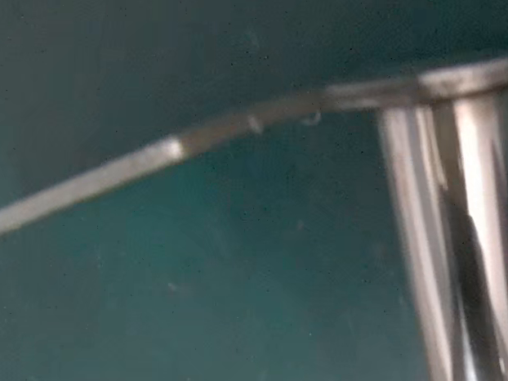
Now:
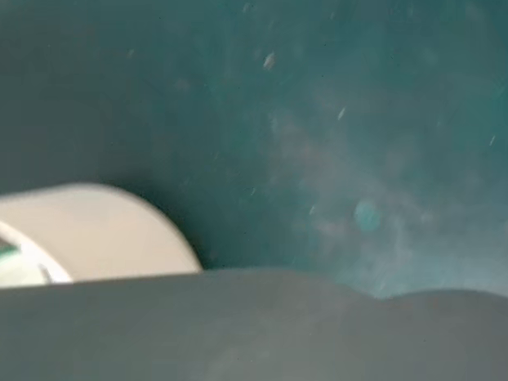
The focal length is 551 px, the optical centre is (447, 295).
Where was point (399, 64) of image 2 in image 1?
[133, 374]
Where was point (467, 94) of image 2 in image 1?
out of view
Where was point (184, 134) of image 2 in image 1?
out of view
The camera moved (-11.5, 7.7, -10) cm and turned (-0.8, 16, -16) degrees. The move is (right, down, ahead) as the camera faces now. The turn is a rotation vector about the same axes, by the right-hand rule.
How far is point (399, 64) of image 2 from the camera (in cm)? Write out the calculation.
Same point in image 1: (133, 374)
Lens distortion: small, but non-square pixels can throw off triangulation
Estimated depth ~ 22.9 cm
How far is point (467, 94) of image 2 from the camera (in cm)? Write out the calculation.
Same point in image 1: out of view, so can't triangulate
Estimated depth ~ 22.9 cm
